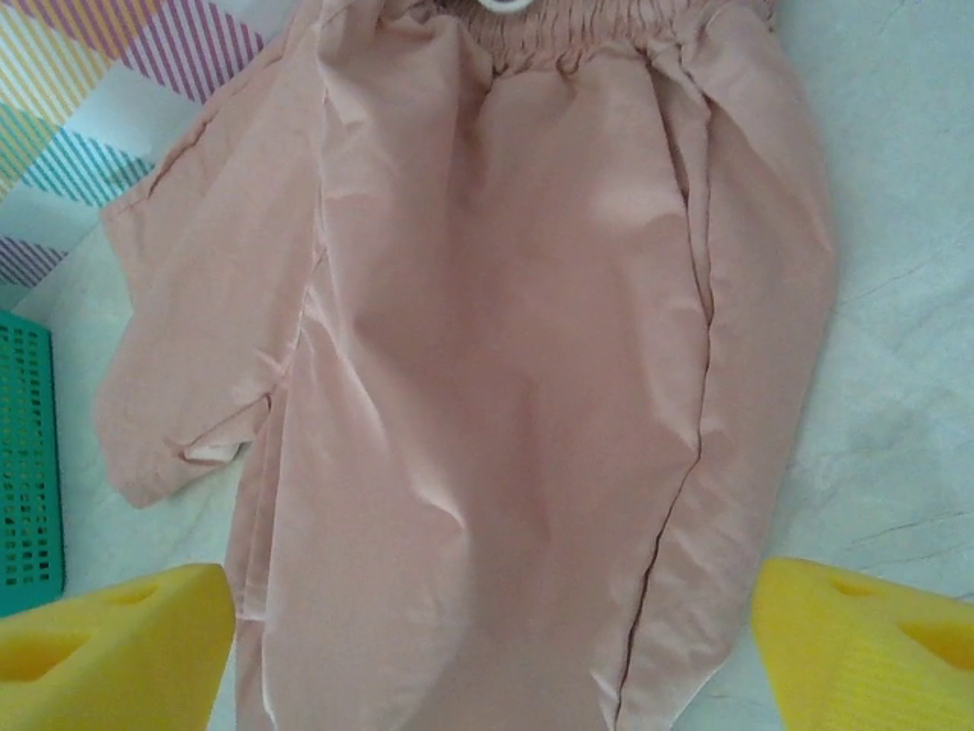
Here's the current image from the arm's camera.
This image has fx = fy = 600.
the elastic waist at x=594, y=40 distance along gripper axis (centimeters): 26.0
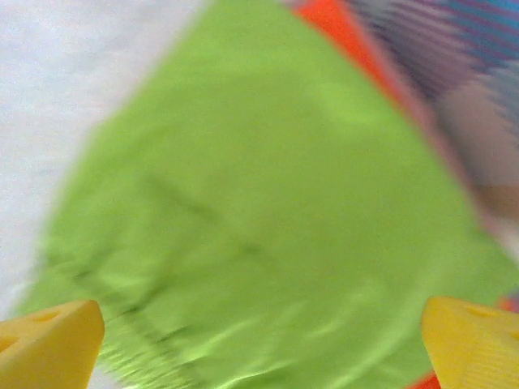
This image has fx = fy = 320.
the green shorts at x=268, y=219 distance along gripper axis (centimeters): 12.3
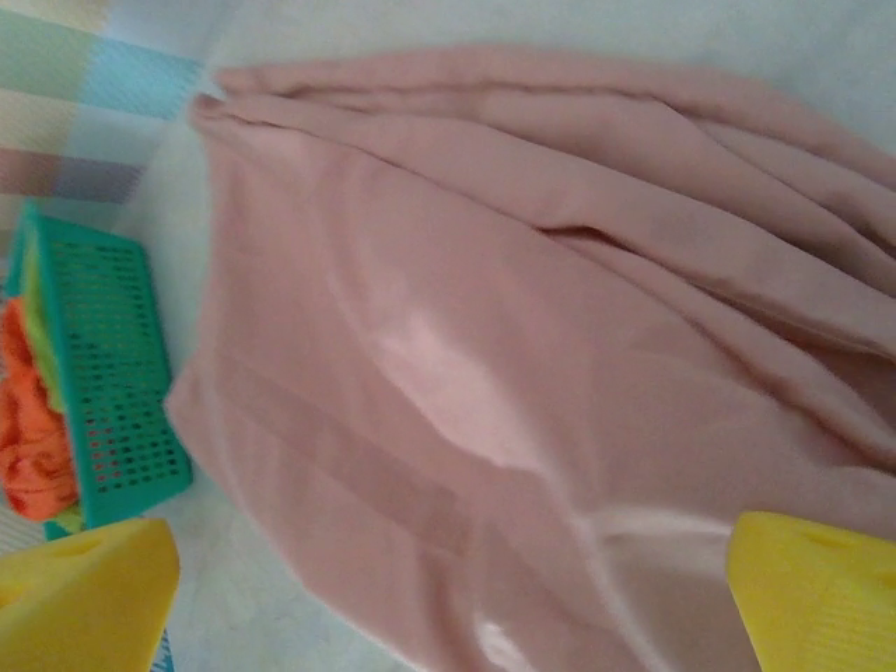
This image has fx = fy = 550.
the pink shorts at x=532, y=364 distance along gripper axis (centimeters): 10.1
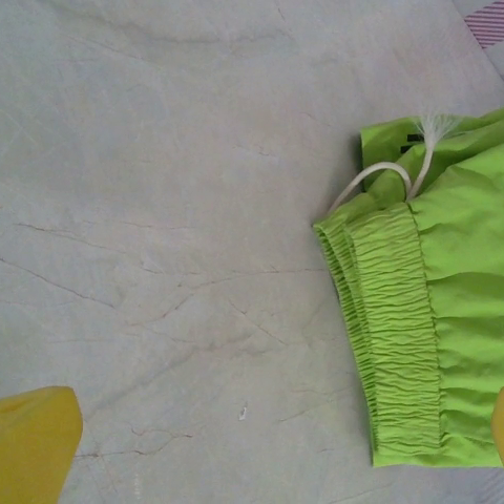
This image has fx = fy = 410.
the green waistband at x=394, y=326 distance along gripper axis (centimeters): 18.0
